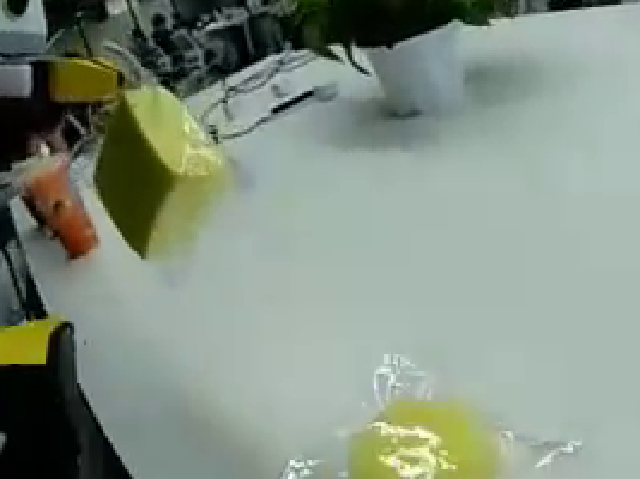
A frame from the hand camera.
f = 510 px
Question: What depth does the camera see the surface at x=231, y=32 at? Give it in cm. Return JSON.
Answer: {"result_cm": 545.9}

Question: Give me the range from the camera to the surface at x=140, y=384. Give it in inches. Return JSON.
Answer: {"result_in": 18.0}

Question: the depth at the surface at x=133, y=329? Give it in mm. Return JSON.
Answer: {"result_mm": 552}

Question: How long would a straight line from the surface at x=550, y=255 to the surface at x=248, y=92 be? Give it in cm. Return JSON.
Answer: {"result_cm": 121.0}

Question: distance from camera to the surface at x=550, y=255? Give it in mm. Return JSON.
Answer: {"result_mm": 397}

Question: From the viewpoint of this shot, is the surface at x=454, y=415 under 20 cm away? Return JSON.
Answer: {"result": false}

